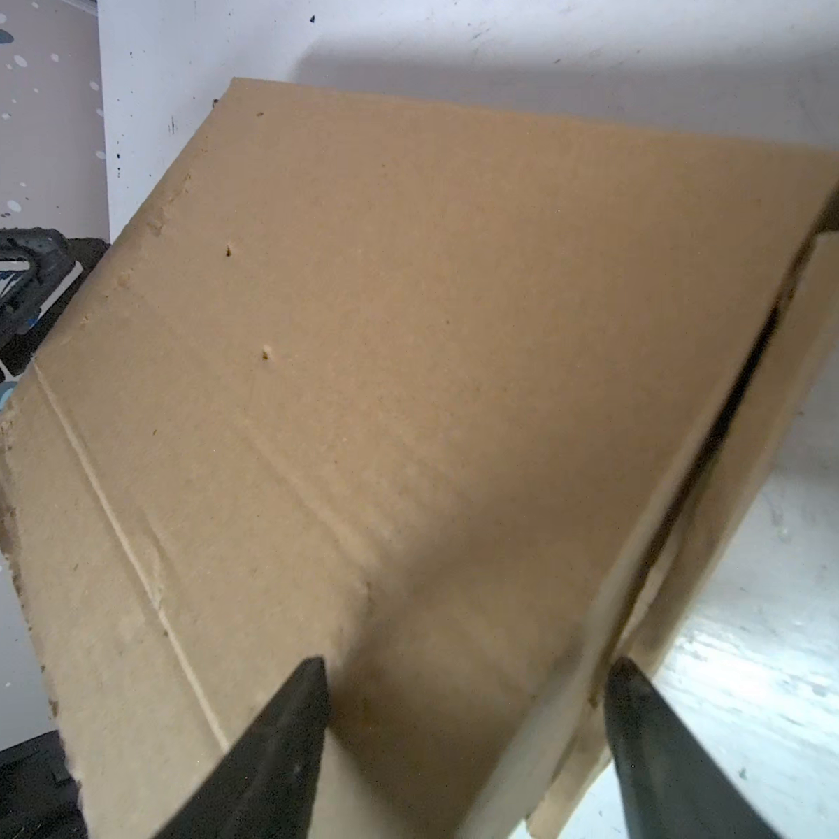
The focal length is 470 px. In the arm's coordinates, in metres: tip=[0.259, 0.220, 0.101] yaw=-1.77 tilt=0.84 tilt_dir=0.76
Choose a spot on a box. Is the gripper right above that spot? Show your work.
Box: at (398, 412)
Going straight down, the gripper lands at: (464, 681)
Gap right in the image ≈ -0.022 m
Gap up in the image ≈ 0.051 m
Image right, in the arm's axes = (cos(yaw), sin(yaw)) = (cos(-1.77), sin(-1.77)) = (-0.198, -0.980)
Image up, in the arm's axes = (-sin(yaw), cos(yaw)) = (0.980, -0.198)
Move = gap right · image right + gap up · image up = -0.022 · (-0.198, -0.980) + 0.051 · (0.980, -0.198) = (0.054, 0.011) m
Goal = tip + move = (0.259, 0.220) + (0.054, 0.011) = (0.313, 0.231) m
Distance to move = √(0.054² + 0.011²) = 0.055 m
Lined up (within 0.02 m)? 0.055 ≥ 0.02, so no
